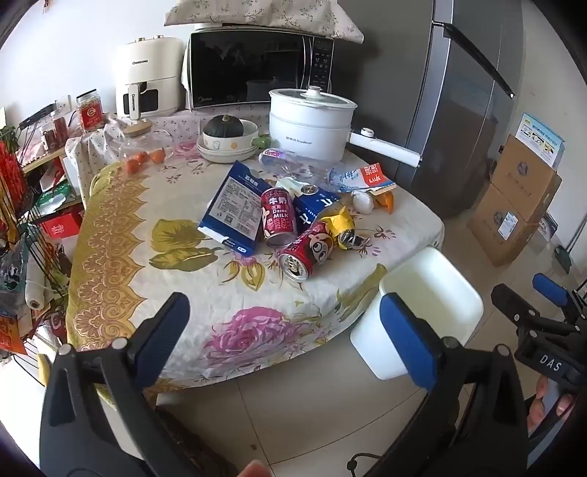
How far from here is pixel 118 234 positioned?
342mm

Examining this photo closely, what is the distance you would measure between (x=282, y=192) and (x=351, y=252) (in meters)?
0.149

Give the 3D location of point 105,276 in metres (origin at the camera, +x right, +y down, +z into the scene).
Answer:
(-0.287, 0.074, 0.273)

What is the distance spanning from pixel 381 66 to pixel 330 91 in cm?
21.9

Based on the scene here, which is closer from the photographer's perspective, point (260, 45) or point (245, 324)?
point (245, 324)

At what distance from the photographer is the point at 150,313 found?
0.250m

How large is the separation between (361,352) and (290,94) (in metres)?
0.697

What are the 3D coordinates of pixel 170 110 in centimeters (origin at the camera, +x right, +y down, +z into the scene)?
(-37.9, -40.0, 60.5)

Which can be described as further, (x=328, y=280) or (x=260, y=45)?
(x=260, y=45)

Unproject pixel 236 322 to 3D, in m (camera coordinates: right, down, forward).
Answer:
(-0.059, 0.114, 0.262)

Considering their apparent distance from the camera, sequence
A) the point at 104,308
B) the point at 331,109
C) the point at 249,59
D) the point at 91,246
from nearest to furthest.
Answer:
the point at 104,308
the point at 91,246
the point at 331,109
the point at 249,59

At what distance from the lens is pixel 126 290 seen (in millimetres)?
266

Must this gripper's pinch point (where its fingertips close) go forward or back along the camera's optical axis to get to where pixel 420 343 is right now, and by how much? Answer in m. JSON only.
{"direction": "back", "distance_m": 0.063}

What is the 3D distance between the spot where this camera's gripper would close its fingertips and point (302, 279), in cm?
17.8

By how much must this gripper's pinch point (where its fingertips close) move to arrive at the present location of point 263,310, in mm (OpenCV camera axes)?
(-26, 68, 146)

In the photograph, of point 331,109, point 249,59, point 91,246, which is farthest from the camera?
point 249,59

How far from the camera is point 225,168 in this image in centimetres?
53.5

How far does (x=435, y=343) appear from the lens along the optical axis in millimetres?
64

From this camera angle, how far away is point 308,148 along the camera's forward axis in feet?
1.708

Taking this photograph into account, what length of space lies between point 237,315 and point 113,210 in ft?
1.200

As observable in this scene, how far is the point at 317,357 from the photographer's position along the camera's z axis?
50.6 centimetres

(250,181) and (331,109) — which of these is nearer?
(250,181)

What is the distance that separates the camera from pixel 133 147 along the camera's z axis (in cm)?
45.1

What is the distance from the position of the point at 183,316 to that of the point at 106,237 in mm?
374

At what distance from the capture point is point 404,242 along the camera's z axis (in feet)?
1.268

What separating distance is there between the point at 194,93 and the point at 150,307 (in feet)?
1.865

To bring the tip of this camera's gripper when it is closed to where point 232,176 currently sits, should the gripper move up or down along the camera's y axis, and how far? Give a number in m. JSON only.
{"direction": "up", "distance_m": 0.128}
